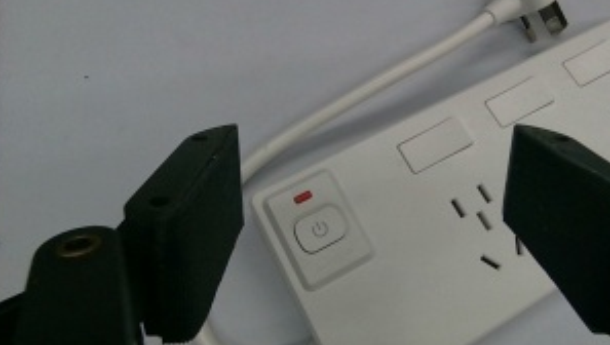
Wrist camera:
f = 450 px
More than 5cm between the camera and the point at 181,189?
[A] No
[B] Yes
[B]
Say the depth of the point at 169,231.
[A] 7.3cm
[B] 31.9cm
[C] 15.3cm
[A]
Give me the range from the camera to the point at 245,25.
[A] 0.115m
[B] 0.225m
[B]
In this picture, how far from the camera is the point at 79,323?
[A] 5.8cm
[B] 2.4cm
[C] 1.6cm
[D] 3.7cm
[A]
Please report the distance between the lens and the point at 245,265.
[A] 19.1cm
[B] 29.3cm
[A]
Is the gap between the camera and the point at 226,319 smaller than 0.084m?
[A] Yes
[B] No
[B]
